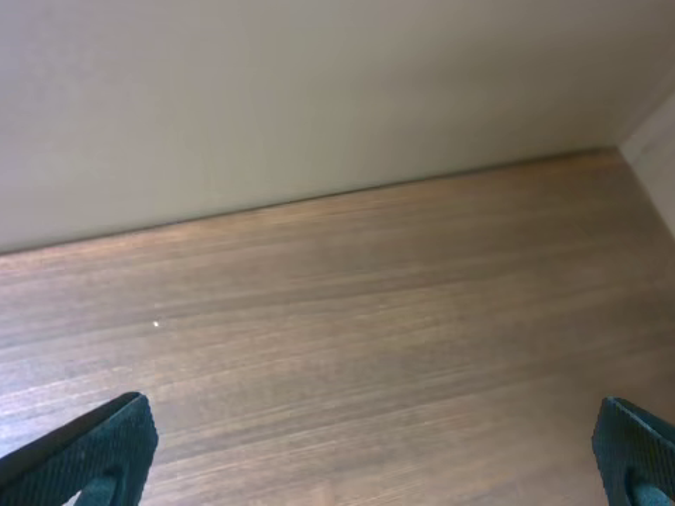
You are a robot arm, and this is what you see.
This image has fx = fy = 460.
Depth comparison of the spot at pixel 42,269 and the spot at pixel 626,173: the farther is the spot at pixel 626,173.
The distance from the camera to the spot at pixel 646,169 is 56.9 centimetres.
Out of the spot at pixel 381,23 and the spot at pixel 498,142, the one further from the camera is the spot at pixel 498,142.
The straight-line distance between the spot at pixel 646,169 and the spot at pixel 42,269 is 71.8 centimetres.
Measured point to point, the spot at pixel 498,142 and the spot at pixel 626,173 are 21.0 centimetres apart.
distance from the spot at pixel 381,23 to the spot at pixel 165,350 is roughly 34.7 centimetres
The spot at pixel 591,463 sits 42.2 centimetres from the camera.
The photo places the spot at pixel 165,350 at a depth of 44.7 centimetres.
